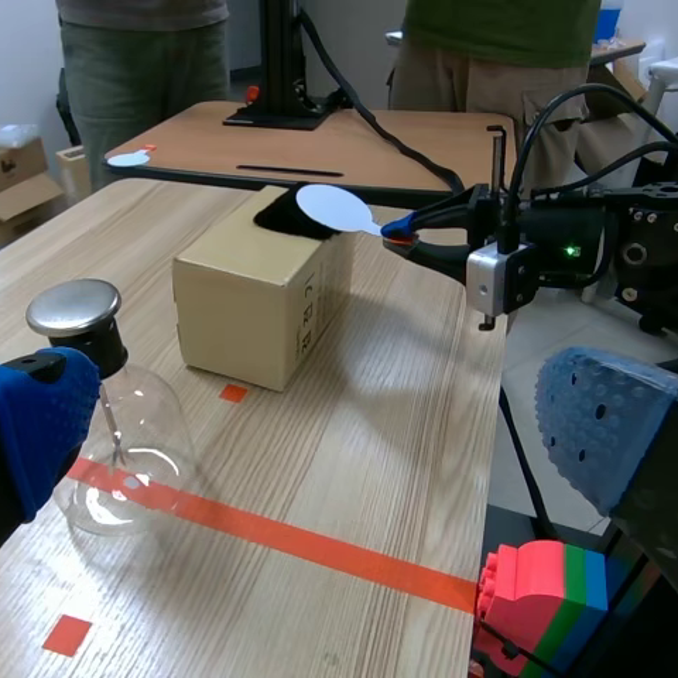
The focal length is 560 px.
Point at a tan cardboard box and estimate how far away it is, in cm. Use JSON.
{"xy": [259, 293], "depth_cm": 41.6}
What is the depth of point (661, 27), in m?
1.914
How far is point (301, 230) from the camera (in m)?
0.467
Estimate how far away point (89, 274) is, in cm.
63.8
